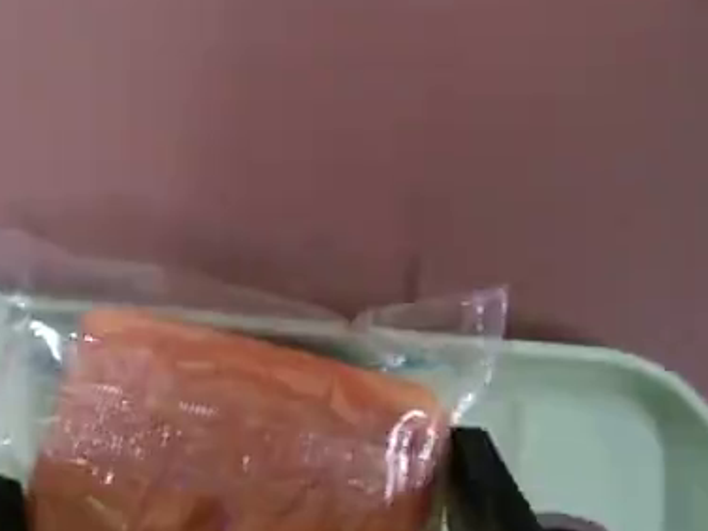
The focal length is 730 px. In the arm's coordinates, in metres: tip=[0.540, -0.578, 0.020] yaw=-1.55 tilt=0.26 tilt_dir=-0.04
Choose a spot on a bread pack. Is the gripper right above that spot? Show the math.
Bread pack: at (238, 494)
Going straight down, the gripper lands at: (237, 437)
Offset right in the image ≈ 0.002 m
Offset up in the image ≈ -0.005 m
Image right, in the arm's axes = (cos(yaw), sin(yaw)) = (cos(-1.55), sin(-1.55)) = (0.021, -1.000)
Image up, in the arm's axes = (-sin(yaw), cos(yaw)) = (1.000, 0.021)
Move = offset right · image right + offset up · image up = 0.002 · (0.021, -1.000) + (-0.005) · (1.000, 0.021) = (-0.005, -0.002) m
Goal = tip + move = (0.540, -0.578) + (-0.005, -0.002) = (0.535, -0.580) m
Distance to move = √((-0.005)² + (-0.002)²) = 0.005 m
Lined up (within 0.02 m)? 0.005 < 0.02, so yes
